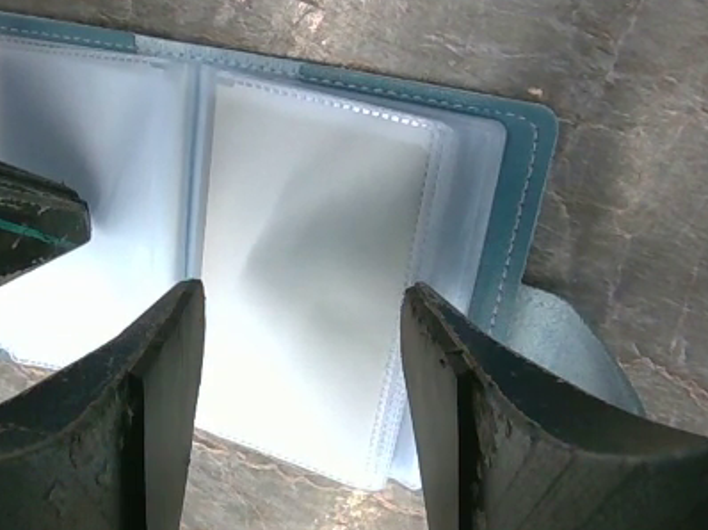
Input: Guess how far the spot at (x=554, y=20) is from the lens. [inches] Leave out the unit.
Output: 5.6
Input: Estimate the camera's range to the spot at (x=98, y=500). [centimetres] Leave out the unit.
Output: 7.6
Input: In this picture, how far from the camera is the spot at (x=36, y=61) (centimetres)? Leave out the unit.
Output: 17.6
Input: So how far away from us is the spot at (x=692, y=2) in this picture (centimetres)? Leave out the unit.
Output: 13.6
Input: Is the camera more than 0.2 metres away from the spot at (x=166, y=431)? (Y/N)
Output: N
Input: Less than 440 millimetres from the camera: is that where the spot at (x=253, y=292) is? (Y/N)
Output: Y
